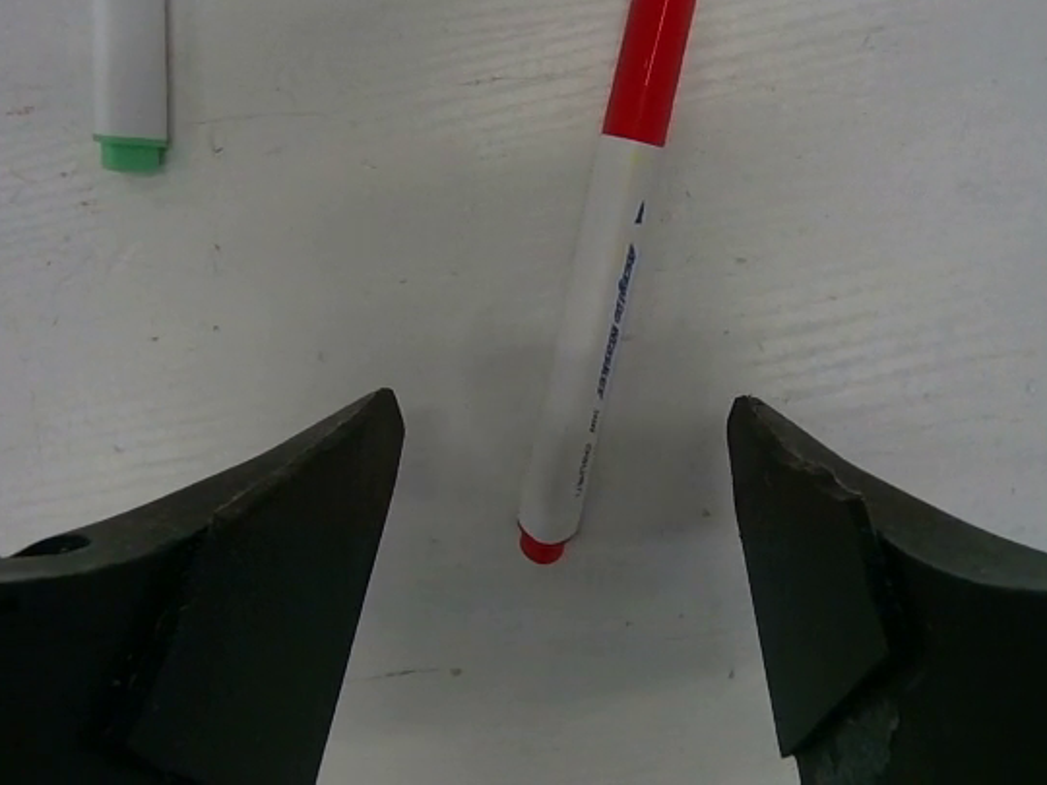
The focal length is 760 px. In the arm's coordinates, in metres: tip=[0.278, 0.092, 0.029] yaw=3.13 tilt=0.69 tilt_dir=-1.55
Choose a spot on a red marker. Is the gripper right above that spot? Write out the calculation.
Red marker: at (605, 291)
Spot straight below the gripper: (567, 397)
Offset right in the image: about 0.008 m
Offset up in the image: about 0.022 m
Image right, in the arm's axes = (cos(yaw), sin(yaw)) = (cos(3.13), sin(3.13)) = (-1.000, 0.012)
Image up, in the arm's axes = (-sin(yaw), cos(yaw)) = (-0.012, -1.000)
Move = offset right * image right + offset up * image up = 0.008 * (-1.000, 0.012) + 0.022 * (-0.012, -1.000) = (-0.008, -0.022) m
Target = tip + move = (0.278, 0.092) + (-0.008, -0.022) = (0.270, 0.070) m
Distance to move = sqrt((-0.008)^2 + (-0.022)^2) = 0.023 m
Lined up (within 0.02 m)? 0.023 >= 0.02, so no
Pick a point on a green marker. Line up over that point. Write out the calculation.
Green marker: at (128, 12)
Spot straight below the gripper: (567, 397)
Offset right in the image: about -0.087 m
Offset up in the image: about 0.078 m
Image right, in the arm's axes = (cos(yaw), sin(yaw)) = (cos(3.13), sin(3.13)) = (-1.000, 0.012)
Image up, in the arm's axes = (-sin(yaw), cos(yaw)) = (-0.012, -1.000)
Move = offset right * image right + offset up * image up = -0.087 * (-1.000, 0.012) + 0.078 * (-0.012, -1.000) = (0.086, -0.079) m
Target = tip + move = (0.278, 0.092) + (0.086, -0.079) = (0.364, 0.013) m
Distance to move = sqrt(0.086^2 + (-0.079)^2) = 0.117 m
Lined up to begin with (within 0.02 m)? 0.117 >= 0.02, so no
